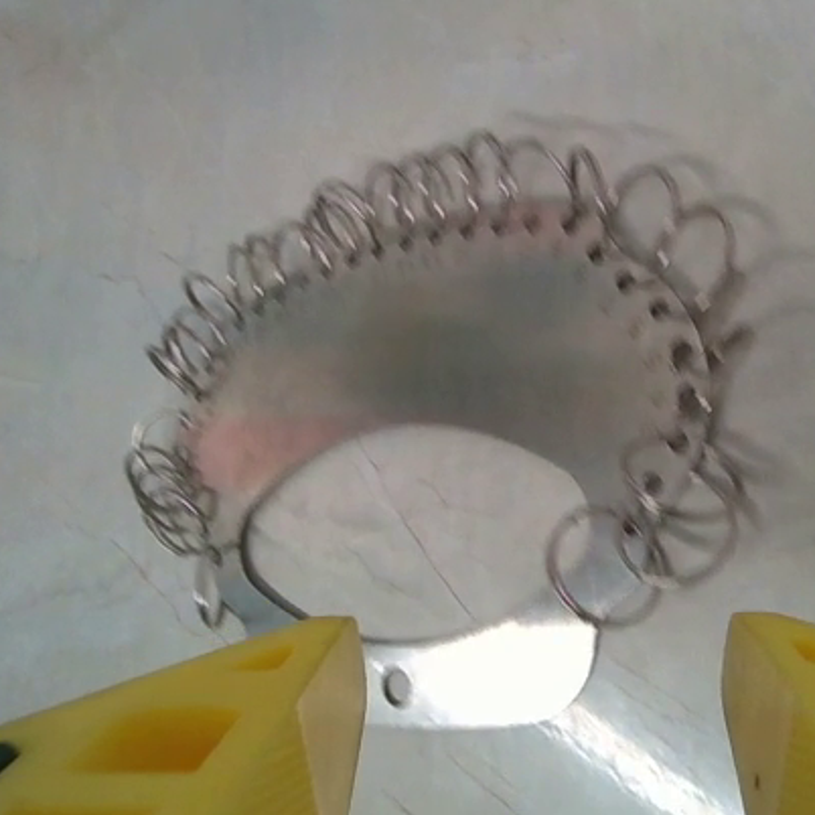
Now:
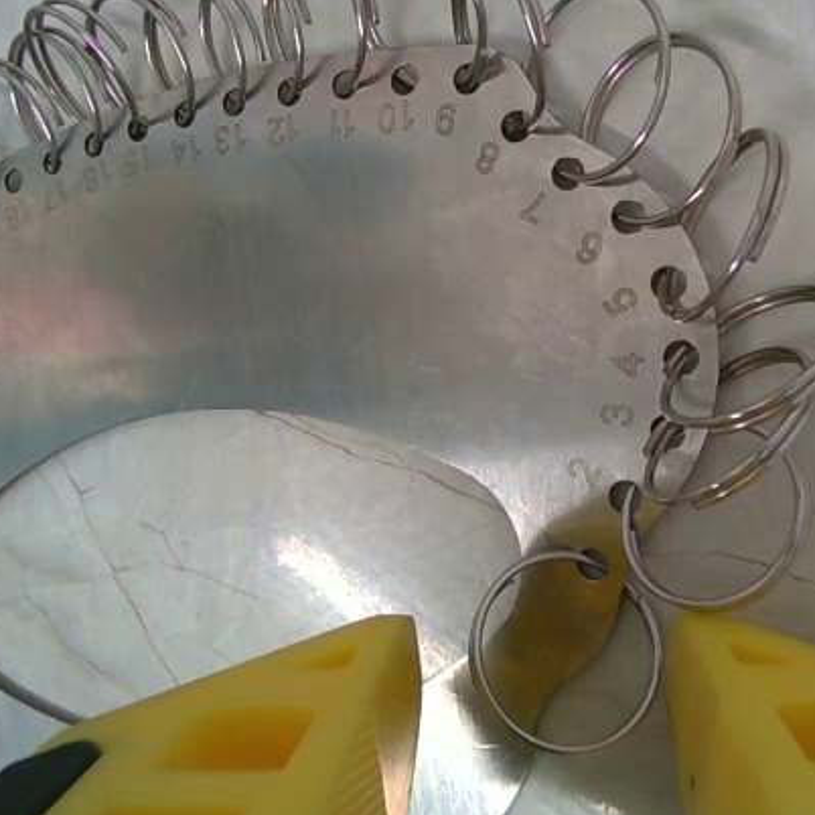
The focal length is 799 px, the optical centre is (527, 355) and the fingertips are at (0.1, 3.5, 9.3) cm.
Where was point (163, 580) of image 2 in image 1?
[436, 519]
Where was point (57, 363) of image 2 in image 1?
[322, 395]
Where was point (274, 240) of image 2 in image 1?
[455, 320]
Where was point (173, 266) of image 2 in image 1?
[395, 335]
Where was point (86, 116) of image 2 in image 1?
[347, 246]
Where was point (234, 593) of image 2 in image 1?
[485, 521]
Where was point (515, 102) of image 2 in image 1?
[595, 238]
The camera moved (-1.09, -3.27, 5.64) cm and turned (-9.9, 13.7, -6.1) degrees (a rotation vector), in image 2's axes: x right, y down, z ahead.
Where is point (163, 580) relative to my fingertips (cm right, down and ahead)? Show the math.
In image 1: (436, 519)
Lens distortion: small
Corrected for the turn = (436, 519) rotated by (9.9, -13.7, 6.1) degrees = (226, 362)
Shift in y = 362 - 580 = -218 px
Pixels from centre = 362 - 355 = 7 px
Depth = (focal length * move down - pixels from centre * move ahead) / shift = (799 * (-3.27) - 7 * 5.64) / (-218) = (-2612.73 - 39.48) / (-218) = -2652.21 / (-218) = 12.2 cm
Right of the camera = (x - centre x) * depth / focal length = (163 - 527) * 12.2 / 799 = -5.6 cm
Down from the camera = (y - centre y) * depth / focal length = (580 - 355) * 12.2 / 799 = 3.4 cm
Offset = (right, down, depth) - fingertips = (-5.6, 3.4, 12.2) - (0.1, 3.5, 9.3) = (-5.7, -0.1, 2.9) cm
Would the fingertips close on that exact spot? no
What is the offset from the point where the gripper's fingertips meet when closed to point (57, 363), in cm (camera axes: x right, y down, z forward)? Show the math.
In image 1: (322, 395)
Lens distortion: small
Corrected for the turn = (322, 395) rotated by (9.9, -13.7, 6.1) degrees = (102, 218)
Shift in y = 218 - 363 = -145 px
Pixels from centre = 218 - 355 = -137 px
Depth = (focal length * move down - pixels from centre * move ahead) / shift = (799 * (-3.27) - (-137) * 5.64) / (-145) = (-2612.73 - (-772.68)) / (-145) = -1840.05 / (-145) = 12.7 cm
Right of the camera = (x - centre x) * depth / focal length = (57 - 527) * 12.7 / 799 = -7.5 cm
Down from the camera = (y - centre y) * depth / focal length = (363 - 355) * 12.7 / 799 = 0.1 cm
Offset = (right, down, depth) - fingertips = (-7.5, 0.1, 12.7) - (0.1, 3.5, 9.3) = (-7.6, -3.4, 3.4) cm
Would the fingertips close on that exact spot? no
